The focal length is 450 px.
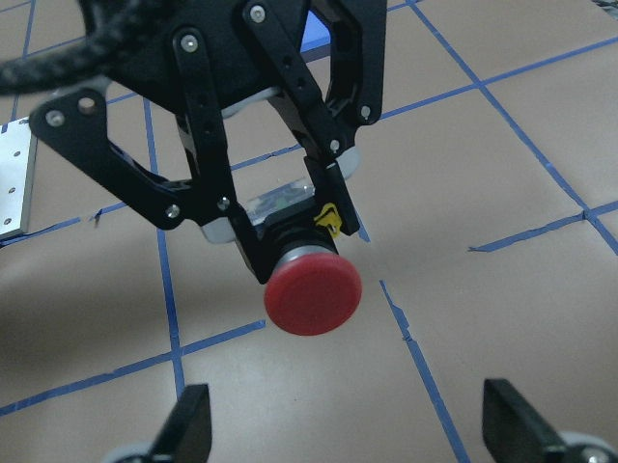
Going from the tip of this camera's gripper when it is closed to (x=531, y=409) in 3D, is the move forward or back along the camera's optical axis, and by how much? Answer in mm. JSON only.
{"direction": "back", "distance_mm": 36}

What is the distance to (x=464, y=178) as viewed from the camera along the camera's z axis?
54.9cm

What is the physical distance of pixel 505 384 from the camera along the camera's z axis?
0.459ft

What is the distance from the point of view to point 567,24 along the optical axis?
0.66 m

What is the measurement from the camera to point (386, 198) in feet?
1.81

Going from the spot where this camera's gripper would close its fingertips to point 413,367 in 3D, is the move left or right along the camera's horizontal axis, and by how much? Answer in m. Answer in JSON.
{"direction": "right", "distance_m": 0.089}

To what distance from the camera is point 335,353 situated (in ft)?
1.50

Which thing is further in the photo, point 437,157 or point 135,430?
point 437,157

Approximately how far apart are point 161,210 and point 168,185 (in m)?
0.01

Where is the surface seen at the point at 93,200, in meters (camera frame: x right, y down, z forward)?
(-0.303, -0.045, 0.626)

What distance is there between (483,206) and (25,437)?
0.56 metres

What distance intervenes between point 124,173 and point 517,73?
0.61m

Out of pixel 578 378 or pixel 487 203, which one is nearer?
pixel 578 378

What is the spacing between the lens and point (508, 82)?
62.3 cm

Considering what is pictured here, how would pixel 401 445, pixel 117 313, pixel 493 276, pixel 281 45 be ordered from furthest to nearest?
pixel 117 313, pixel 493 276, pixel 401 445, pixel 281 45

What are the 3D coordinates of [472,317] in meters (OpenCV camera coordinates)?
(0.164, 0.086, 0.455)

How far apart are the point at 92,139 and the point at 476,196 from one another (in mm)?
453

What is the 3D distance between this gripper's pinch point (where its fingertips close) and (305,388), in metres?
0.30

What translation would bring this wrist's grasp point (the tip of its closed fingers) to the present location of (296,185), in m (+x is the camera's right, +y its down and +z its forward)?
(-0.019, -0.083, 0.083)

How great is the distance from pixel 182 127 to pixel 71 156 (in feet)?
0.15

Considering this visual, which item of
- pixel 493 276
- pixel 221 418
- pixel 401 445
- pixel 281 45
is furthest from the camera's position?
pixel 493 276

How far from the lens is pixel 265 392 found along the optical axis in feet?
1.47

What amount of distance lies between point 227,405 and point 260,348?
64 millimetres

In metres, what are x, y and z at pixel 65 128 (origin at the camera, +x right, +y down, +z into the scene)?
(-0.094, -0.040, 0.172)

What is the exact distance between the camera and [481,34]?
0.69m

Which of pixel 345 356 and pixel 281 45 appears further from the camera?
pixel 345 356

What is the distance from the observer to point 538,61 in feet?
2.08
